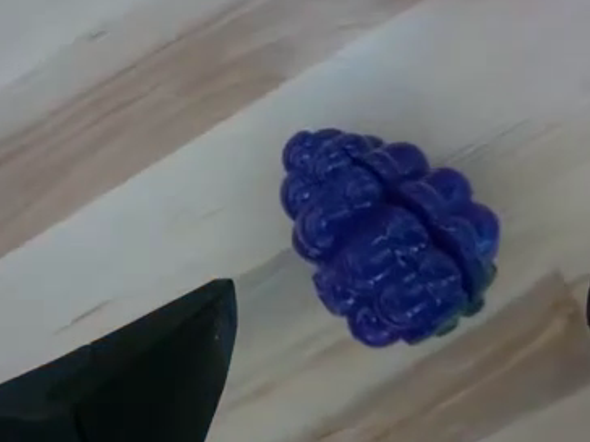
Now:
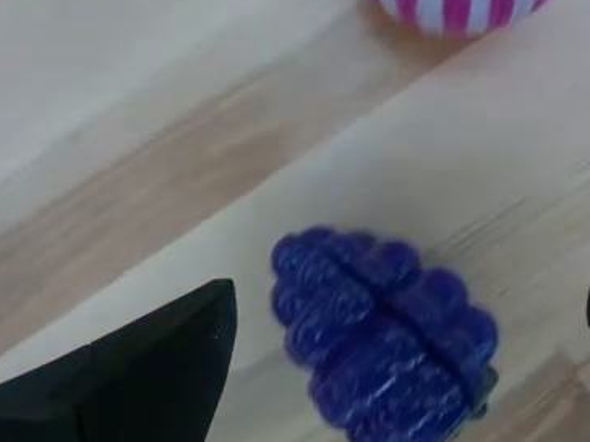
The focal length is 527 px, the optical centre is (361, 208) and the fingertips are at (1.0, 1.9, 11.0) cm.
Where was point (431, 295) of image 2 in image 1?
[438, 186]
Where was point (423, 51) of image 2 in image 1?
out of view
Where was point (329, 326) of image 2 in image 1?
[336, 214]
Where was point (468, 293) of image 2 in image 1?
[473, 192]
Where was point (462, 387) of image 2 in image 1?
[463, 272]
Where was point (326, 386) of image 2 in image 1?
[330, 273]
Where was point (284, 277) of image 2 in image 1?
[295, 170]
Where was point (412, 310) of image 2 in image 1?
[418, 197]
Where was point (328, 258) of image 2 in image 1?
[339, 150]
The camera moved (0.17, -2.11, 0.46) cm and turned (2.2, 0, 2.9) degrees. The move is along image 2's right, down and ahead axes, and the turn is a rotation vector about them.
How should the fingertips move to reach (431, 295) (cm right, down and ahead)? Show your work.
In image 1: (438, 186)
Lens distortion: small
With the camera's turn undone = (438, 186) rotated by (-2.2, 0, -2.9) degrees = (437, 202)
Parallax in y = 202 - 295 = -93 px
Pixels from centre = 202 - 208 = -6 px
Depth = (focal length × move down - pixels from centre × move ahead) / parallax = (527 × (-2.11) - (-6) × 0.46) / (-93) = (-1111.97 - (-2.76)) / (-93) = -1109.21 / (-93) = 11.9 cm
Right of the camera = (x - centre x) × depth / focal length = (431 - 361) × 11.9 / 527 = 1.6 cm
Down from the camera = (y - centre y) × depth / focal length = (295 - 208) × 11.9 / 527 = 2.0 cm
From the fingertips = (right, down, depth) - fingertips = (1.6, 2.0, 11.9) - (1.0, 1.9, 11.0) = (0.6, 0.1, 0.9) cm
Between the fingers? maybe
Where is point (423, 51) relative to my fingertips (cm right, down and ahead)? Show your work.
In image 1: out of view, so can't triangulate
Depth ≈ 14.9 cm
Right of the camera = (x - centre x) × depth / focal length = (423 - 361) × 14.9 / 527 = 1.8 cm
Down from the camera = (y - centre y) × depth / focal length = (51 - 208) × 14.9 / 527 = -4.4 cm
From the fingertips = (right, down, depth) - fingertips = (1.8, -4.4, 14.9) - (1.0, 1.9, 11.0) = (0.8, -6.3, 3.9) cm
Between the fingers? no
